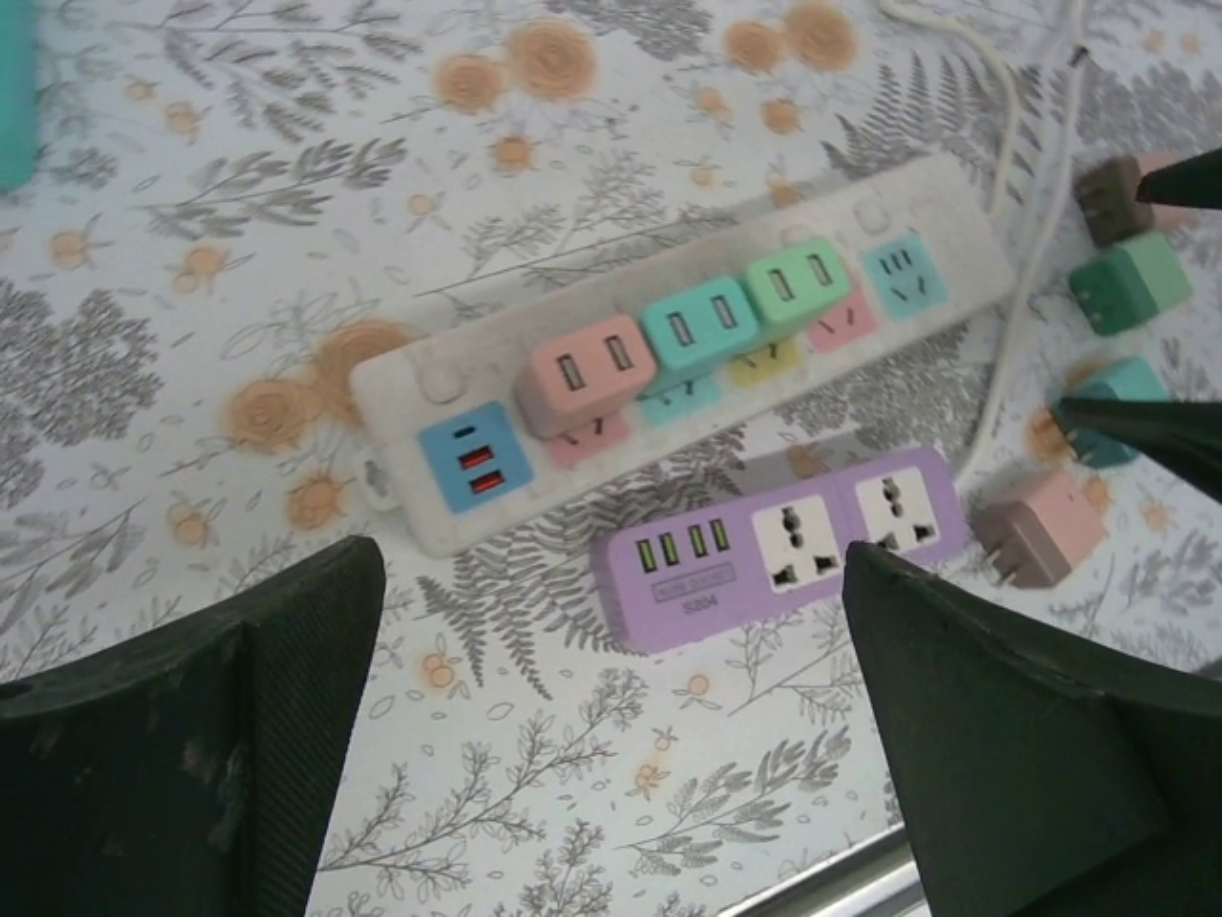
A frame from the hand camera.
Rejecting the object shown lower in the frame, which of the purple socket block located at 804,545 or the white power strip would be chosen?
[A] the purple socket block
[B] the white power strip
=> B
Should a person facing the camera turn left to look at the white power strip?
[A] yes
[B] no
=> A
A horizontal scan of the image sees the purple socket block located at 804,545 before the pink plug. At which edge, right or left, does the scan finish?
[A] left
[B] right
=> A
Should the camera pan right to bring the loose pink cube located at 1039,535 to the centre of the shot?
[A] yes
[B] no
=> A
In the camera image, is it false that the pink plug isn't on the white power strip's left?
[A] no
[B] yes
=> B
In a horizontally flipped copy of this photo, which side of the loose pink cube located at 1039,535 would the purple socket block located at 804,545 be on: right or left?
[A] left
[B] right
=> B
